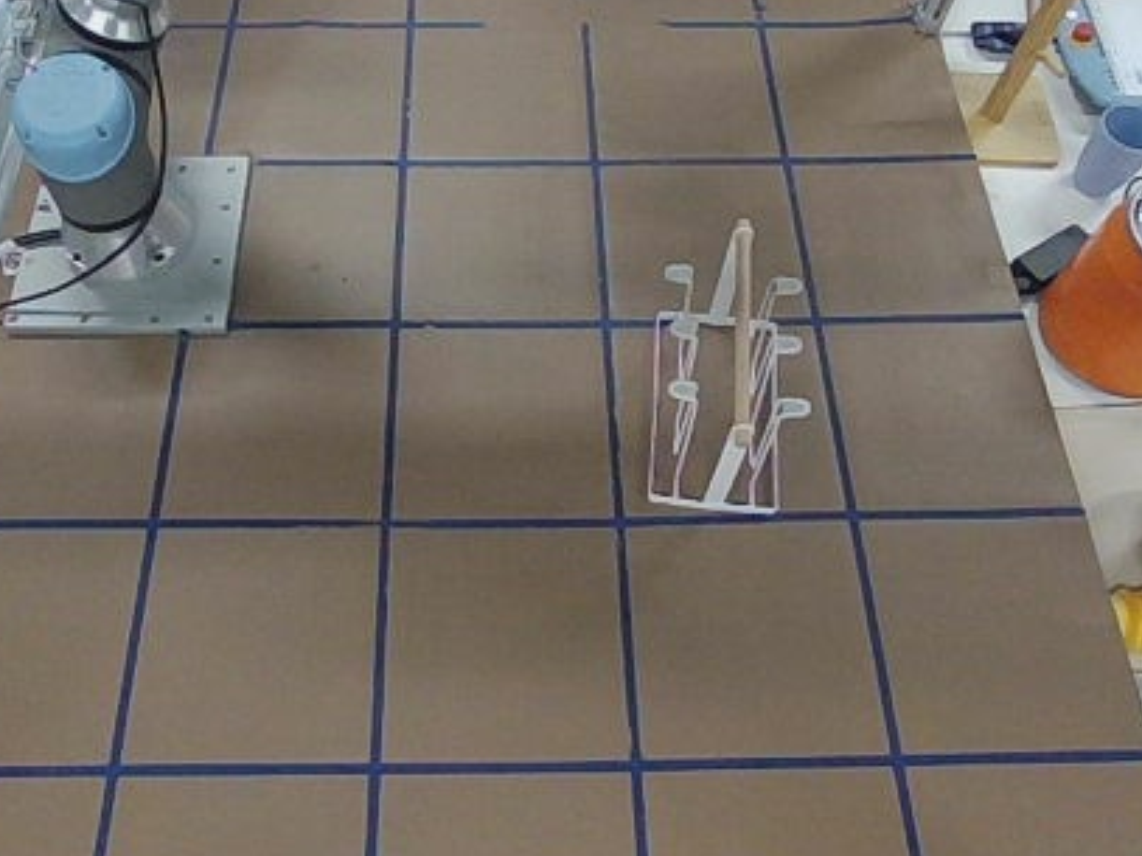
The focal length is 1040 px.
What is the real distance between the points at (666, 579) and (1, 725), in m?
0.64
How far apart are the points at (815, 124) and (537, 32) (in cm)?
39.1
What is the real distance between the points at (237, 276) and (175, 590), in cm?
37.5
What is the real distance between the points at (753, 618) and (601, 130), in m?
0.64
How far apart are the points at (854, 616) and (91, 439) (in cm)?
80.8
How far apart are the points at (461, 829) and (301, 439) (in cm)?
42.6
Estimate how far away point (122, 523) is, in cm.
105.9
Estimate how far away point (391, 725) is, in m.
0.96
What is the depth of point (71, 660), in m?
0.99
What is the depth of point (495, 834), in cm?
91.3
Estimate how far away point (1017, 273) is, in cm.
124.2
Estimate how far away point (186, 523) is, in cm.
106.3
